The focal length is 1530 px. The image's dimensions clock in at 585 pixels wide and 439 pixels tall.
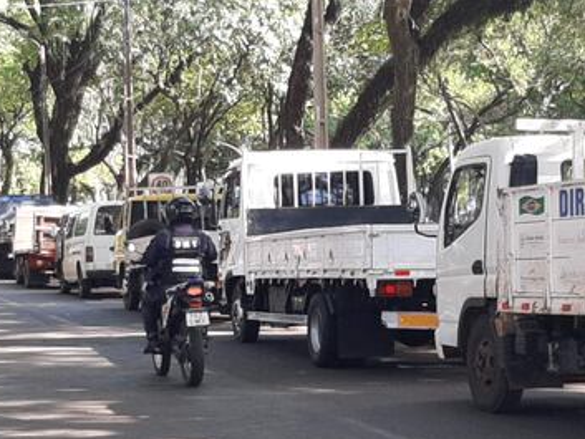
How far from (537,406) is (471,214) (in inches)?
72.0

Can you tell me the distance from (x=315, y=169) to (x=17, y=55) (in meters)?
28.0

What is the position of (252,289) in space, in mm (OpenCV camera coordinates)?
(-517, 908, 20018)

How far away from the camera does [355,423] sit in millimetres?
12331

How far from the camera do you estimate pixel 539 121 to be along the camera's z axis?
12287mm

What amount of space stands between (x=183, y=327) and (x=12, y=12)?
102 ft

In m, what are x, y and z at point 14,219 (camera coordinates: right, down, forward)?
(-7.56, 0.00, 42.14)

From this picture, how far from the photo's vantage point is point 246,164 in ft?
68.2

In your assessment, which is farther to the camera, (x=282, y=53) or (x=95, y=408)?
(x=282, y=53)

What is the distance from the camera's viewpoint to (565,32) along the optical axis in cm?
3022

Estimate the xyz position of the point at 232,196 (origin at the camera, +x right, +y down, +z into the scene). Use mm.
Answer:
(-829, -323, 21426)

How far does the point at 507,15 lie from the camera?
89.0 ft

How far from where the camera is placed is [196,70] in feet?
159

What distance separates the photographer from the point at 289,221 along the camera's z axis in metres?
20.6

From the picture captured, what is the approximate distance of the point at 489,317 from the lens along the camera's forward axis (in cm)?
1285

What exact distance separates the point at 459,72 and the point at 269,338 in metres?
25.4

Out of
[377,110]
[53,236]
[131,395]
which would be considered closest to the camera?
[131,395]

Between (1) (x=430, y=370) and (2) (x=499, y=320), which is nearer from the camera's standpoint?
(2) (x=499, y=320)

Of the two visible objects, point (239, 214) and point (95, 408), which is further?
point (239, 214)

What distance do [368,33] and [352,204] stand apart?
18581 mm

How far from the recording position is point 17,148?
246 feet

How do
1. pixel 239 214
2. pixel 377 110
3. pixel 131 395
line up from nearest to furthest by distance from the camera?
pixel 131 395
pixel 239 214
pixel 377 110

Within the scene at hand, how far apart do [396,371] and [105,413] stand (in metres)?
4.58
